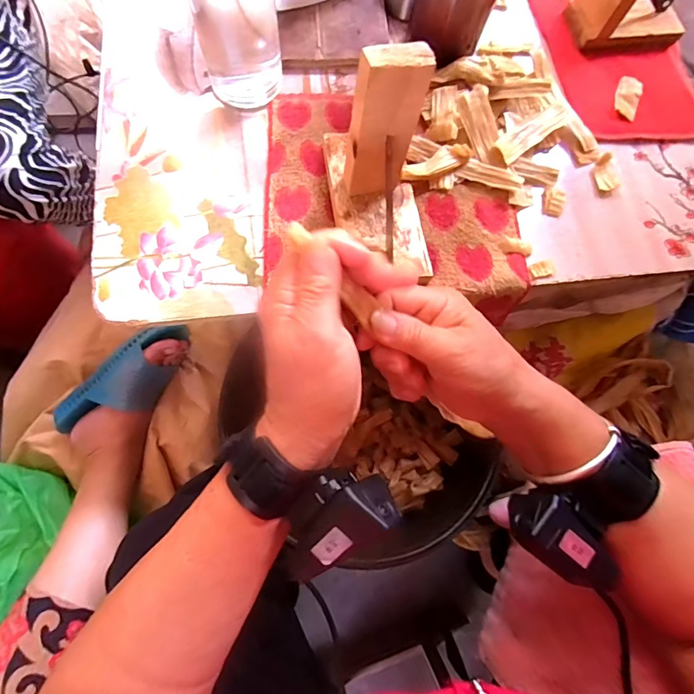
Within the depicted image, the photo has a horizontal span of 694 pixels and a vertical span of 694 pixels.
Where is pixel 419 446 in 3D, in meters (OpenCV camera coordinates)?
(0.090, 0.124, 0.544)

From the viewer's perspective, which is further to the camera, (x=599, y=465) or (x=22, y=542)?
(x=22, y=542)

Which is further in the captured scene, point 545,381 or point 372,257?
point 545,381

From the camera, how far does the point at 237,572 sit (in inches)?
9.64

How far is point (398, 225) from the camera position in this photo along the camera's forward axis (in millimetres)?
347

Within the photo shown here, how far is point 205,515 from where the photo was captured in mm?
237

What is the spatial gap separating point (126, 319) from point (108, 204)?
10.9cm

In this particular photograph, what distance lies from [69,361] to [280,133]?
0.424 metres

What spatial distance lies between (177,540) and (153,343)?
0.320 m

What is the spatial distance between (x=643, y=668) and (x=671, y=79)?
529mm

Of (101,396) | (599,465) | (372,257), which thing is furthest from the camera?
(101,396)

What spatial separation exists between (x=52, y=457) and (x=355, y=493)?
54.8cm

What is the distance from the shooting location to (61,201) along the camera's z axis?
508mm

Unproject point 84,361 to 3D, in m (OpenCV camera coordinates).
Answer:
(-0.361, 0.017, 0.551)

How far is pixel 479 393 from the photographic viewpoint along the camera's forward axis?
25.8cm

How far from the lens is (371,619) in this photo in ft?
2.395

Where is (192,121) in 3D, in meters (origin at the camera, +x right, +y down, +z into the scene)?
(-0.148, -0.216, 0.370)

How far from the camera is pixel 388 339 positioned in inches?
10.15

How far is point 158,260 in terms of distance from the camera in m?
0.338

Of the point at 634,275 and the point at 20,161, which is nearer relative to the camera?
the point at 634,275

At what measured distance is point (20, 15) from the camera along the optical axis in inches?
20.45

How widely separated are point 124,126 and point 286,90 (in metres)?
0.158

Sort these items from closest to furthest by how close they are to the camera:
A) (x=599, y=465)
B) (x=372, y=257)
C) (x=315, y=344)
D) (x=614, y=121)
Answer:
(x=315, y=344) → (x=372, y=257) → (x=599, y=465) → (x=614, y=121)
